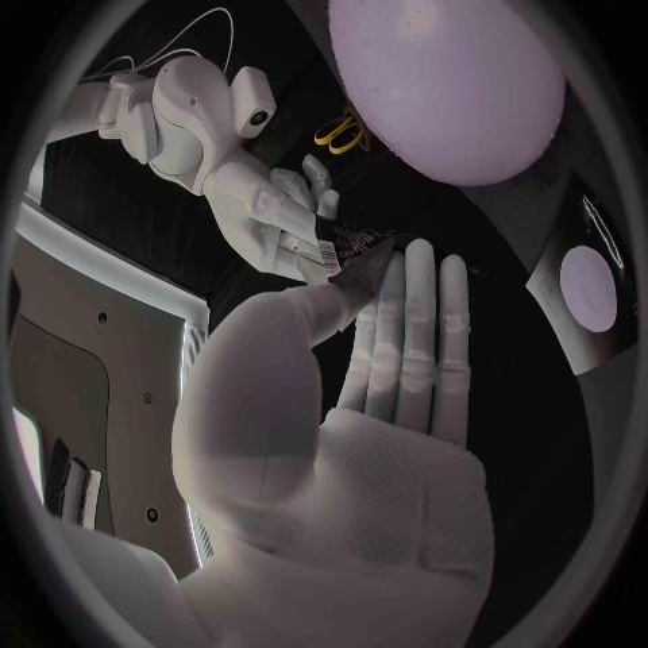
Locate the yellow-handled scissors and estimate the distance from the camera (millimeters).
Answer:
[339, 131], 260 millimeters

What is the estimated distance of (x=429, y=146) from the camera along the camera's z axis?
7.4 cm

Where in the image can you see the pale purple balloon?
[446,81]

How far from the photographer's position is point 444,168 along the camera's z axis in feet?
0.263

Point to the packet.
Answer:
(355, 246)

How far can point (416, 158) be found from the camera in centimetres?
8.9

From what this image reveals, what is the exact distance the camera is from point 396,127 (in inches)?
3.01

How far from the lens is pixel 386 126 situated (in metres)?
0.081

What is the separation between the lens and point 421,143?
0.075 m
